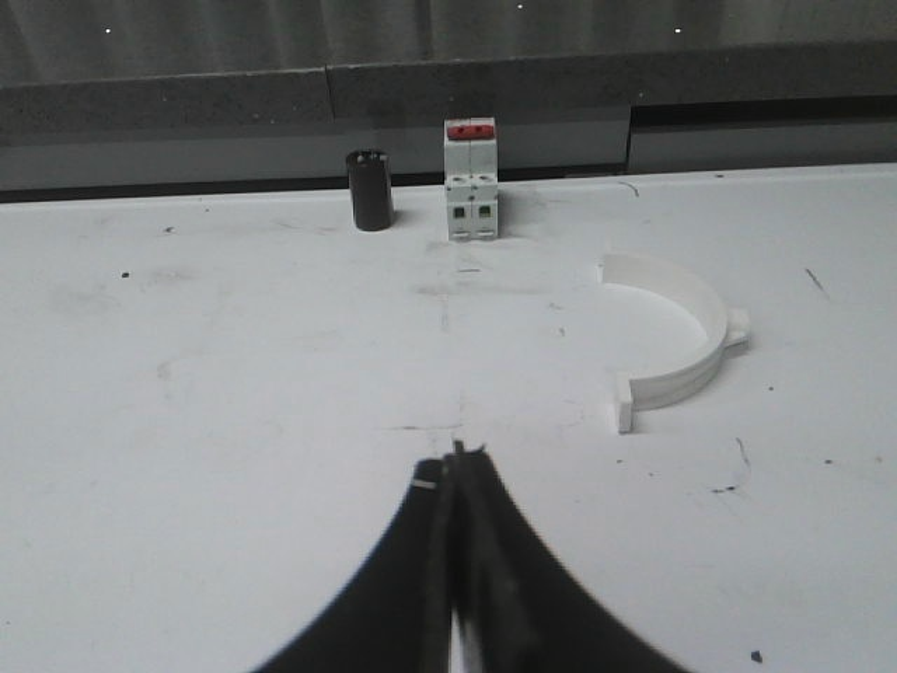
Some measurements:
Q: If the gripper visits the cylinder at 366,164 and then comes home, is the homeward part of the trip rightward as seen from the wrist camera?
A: yes
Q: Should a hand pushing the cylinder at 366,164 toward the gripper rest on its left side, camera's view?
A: yes
